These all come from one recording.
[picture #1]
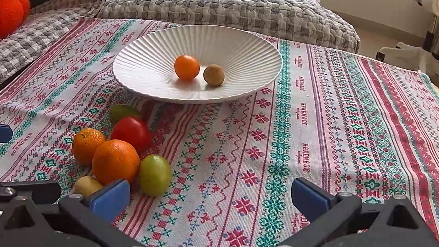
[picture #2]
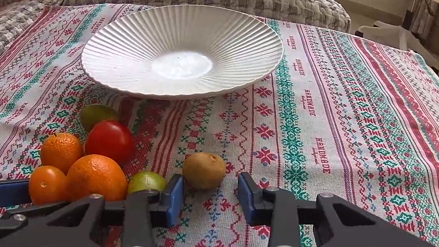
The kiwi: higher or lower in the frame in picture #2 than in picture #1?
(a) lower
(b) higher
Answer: (a) lower
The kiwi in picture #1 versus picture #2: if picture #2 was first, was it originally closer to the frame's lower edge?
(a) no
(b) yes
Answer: (b) yes
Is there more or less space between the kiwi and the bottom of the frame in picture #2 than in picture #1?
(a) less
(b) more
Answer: (a) less
